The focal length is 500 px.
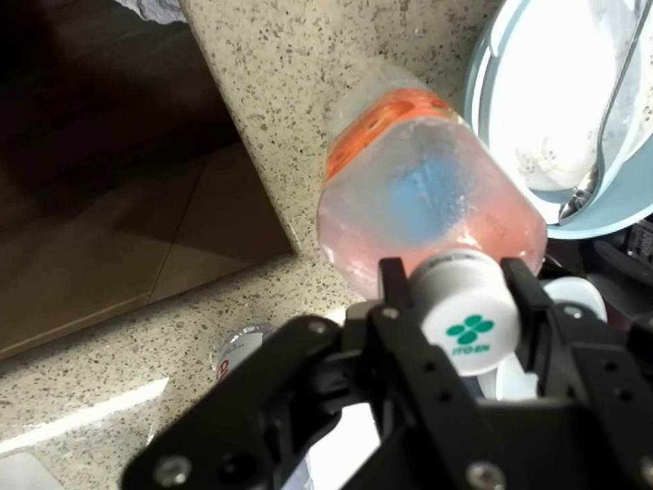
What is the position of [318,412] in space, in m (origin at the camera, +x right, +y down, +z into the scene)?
(-0.002, 0.040, 0.119)

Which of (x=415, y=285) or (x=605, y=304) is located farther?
(x=605, y=304)

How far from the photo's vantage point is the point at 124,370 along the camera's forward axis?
1.658ft

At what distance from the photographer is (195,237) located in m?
0.71

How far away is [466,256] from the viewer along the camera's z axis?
0.15 metres

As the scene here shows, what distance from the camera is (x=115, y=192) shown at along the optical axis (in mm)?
1184

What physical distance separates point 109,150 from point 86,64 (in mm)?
195

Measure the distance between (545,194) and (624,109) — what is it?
91mm

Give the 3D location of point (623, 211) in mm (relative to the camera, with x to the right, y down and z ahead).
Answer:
(243, -27, 391)

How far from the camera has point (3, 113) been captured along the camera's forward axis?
119.4 cm

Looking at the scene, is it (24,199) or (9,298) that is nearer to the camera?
(9,298)

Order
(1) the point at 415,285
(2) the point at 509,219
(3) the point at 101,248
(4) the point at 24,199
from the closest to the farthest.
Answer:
(1) the point at 415,285, (2) the point at 509,219, (3) the point at 101,248, (4) the point at 24,199

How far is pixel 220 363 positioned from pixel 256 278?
0.277 ft

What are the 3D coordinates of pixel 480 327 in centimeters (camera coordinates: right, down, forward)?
(4.4, 2.3, 13.8)

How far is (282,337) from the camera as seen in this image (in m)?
0.12

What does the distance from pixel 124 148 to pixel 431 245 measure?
4.020 ft

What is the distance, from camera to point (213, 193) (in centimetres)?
87.1

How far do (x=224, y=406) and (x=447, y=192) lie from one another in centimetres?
11.2

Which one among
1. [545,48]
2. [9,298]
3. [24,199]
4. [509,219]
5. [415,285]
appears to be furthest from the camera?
[24,199]

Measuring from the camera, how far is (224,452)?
84 mm

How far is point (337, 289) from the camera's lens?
0.49 meters

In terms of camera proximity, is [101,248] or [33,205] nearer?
[101,248]

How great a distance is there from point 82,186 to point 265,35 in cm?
103.9
